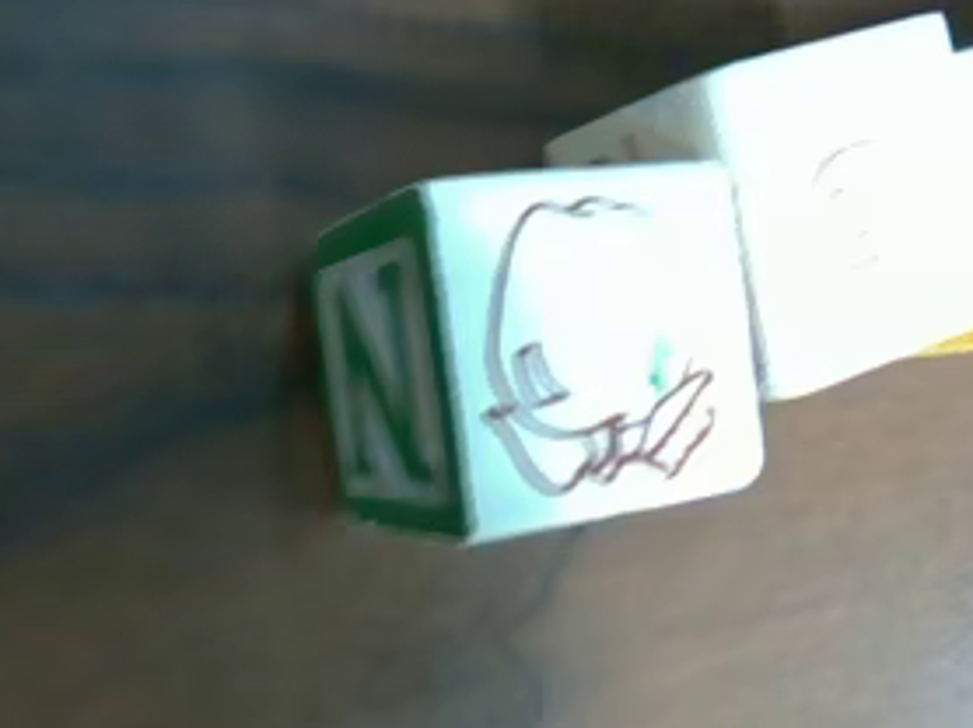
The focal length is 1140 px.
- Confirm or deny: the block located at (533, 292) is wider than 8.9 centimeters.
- no
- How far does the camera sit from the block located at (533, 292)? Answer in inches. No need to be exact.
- 4 inches
